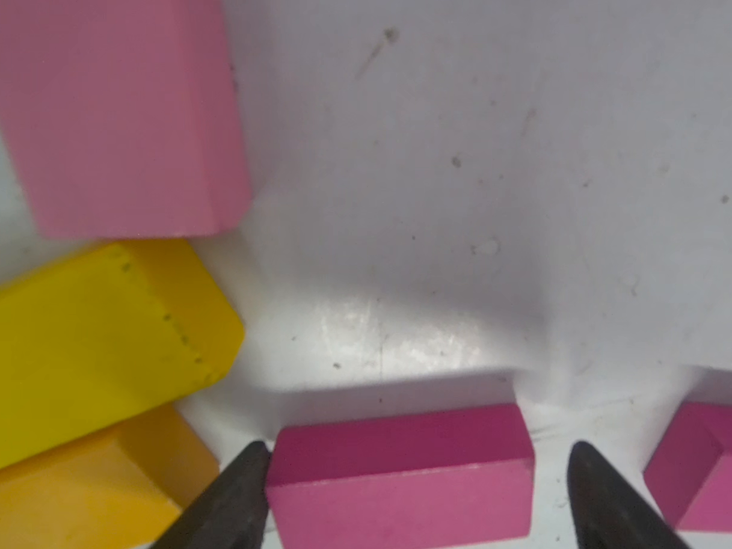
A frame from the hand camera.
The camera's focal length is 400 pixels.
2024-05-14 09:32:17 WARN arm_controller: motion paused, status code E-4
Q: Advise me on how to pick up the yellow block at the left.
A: Grip opposite sides, avoiding neighbouring blocks.
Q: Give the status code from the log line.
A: E-4
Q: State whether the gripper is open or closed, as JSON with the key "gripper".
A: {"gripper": "open"}
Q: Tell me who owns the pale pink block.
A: I can't tell who owns it from a photo.
Q: Work out how far the yellow block at [32, 362] is from the camera's viewpoint. I need it in cm.
A: 8.4 centimetres or so.
